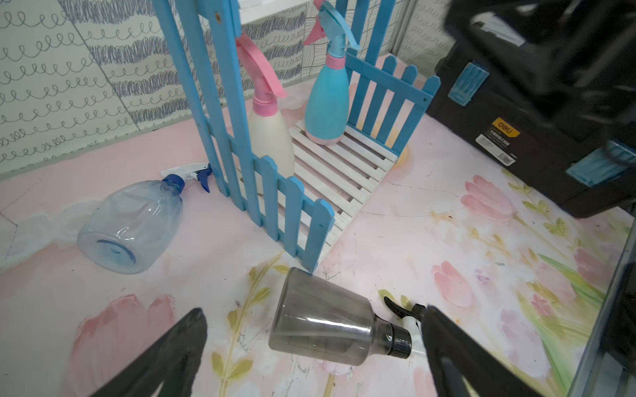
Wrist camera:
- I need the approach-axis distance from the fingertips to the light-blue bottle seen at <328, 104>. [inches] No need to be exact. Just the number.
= 14
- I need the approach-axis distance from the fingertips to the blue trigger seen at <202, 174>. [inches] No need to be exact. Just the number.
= 11
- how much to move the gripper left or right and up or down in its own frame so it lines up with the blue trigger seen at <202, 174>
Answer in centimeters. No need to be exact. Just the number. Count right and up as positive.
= [-19, -6]
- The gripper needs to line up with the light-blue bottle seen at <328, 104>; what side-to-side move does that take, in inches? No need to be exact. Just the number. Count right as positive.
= +1
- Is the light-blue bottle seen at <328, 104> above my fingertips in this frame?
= yes
